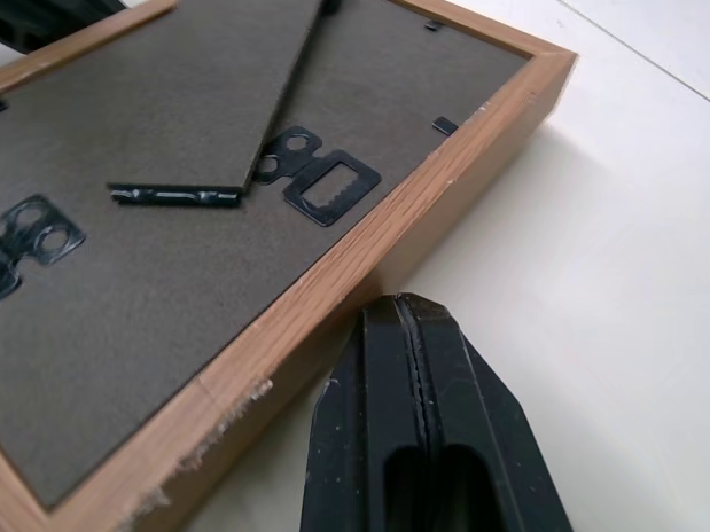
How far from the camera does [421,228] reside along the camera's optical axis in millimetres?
98

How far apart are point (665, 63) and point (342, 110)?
150 millimetres

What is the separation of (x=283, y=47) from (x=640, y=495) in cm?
14.1

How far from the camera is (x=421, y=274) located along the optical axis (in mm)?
122

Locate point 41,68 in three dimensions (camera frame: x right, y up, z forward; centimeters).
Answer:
(-9.2, 5.8, 13.1)

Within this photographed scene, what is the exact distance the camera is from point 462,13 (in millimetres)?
142

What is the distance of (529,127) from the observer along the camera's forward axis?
0.416 feet

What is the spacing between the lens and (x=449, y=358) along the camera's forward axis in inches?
2.68

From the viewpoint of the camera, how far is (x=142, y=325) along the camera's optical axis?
0.08 meters

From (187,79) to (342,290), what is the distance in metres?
0.08

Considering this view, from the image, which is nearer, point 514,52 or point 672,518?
point 672,518

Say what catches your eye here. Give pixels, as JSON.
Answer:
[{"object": "black hanger clip", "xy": [330, 185]}]

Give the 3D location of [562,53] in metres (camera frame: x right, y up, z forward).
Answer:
(0.060, 0.061, 0.129)

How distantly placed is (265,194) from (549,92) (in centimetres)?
8.5

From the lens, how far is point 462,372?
66 millimetres

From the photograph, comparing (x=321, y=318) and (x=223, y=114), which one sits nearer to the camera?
(x=321, y=318)

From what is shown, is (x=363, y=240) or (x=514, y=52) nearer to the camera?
(x=363, y=240)

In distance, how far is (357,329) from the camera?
0.08 meters
